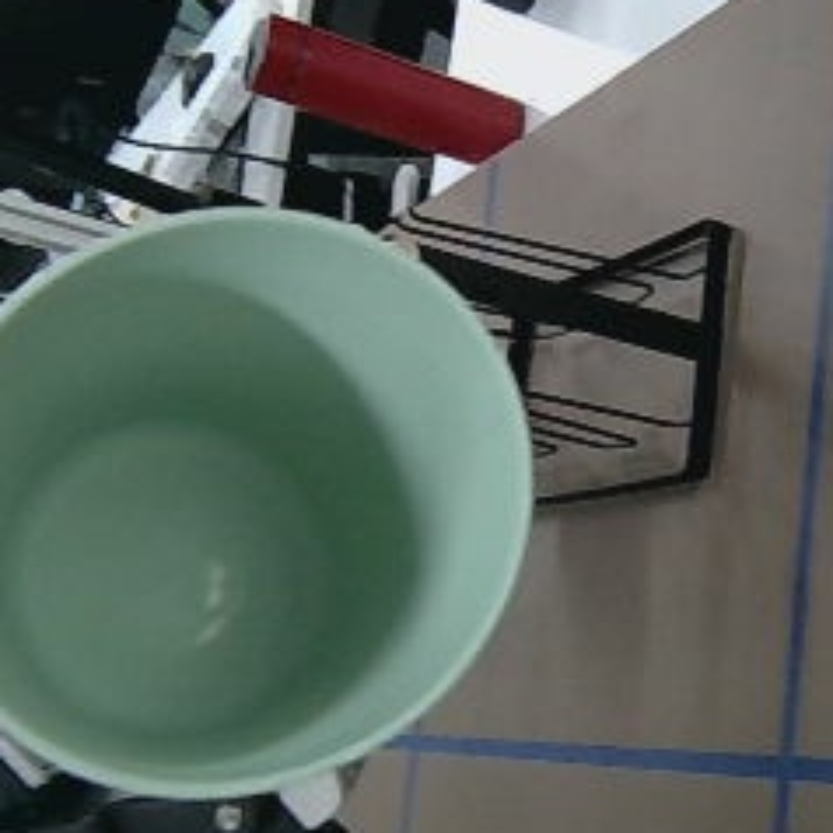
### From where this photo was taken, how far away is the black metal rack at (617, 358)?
approximately 87.9 cm

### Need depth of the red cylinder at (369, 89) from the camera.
approximately 129.4 cm

